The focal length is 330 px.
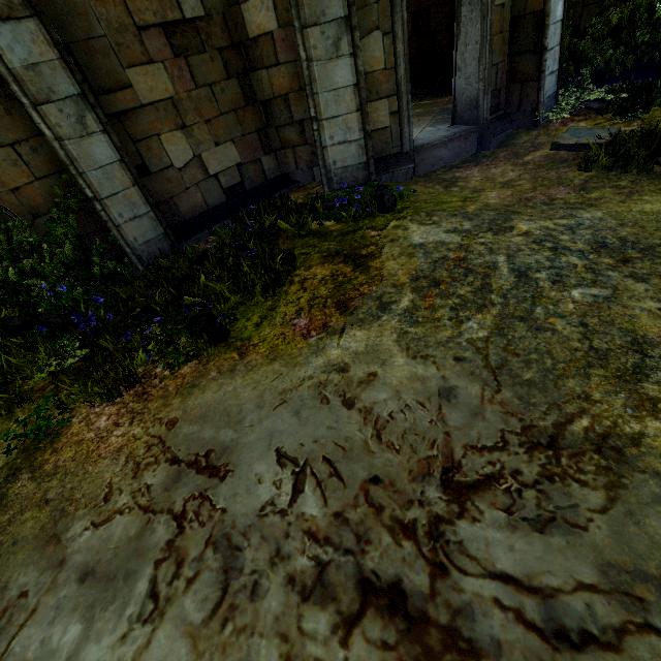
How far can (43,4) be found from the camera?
4.18 meters

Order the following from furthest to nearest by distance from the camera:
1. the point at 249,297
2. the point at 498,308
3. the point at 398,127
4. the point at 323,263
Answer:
the point at 398,127, the point at 323,263, the point at 249,297, the point at 498,308

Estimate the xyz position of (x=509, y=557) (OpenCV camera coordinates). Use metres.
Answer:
(0.96, 1.21, 1.76)

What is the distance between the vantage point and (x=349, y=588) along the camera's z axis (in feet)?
5.91

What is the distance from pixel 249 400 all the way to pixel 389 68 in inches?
248

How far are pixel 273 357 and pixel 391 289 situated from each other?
4.96 feet

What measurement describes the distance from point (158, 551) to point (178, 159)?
5.84 meters

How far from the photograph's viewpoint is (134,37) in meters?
4.86

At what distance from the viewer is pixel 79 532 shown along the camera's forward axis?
92.1 inches

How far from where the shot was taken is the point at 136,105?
16.8 ft

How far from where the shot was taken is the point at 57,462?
2.84m

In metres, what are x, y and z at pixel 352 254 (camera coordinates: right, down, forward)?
(0.30, -1.02, 4.43)

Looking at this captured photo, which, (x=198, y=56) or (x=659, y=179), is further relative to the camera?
(x=198, y=56)

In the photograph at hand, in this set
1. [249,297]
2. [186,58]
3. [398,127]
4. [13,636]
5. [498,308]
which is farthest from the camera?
[398,127]

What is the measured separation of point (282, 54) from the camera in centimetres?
579

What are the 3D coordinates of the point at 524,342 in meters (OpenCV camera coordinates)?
(1.64, 0.10, 2.79)

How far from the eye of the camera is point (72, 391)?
10.5 ft

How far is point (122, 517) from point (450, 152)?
8074mm

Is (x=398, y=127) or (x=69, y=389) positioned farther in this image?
(x=398, y=127)

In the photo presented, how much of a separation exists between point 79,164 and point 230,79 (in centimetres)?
311

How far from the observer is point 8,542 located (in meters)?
2.39

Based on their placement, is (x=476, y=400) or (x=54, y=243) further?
(x=54, y=243)

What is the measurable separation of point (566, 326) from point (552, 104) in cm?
698
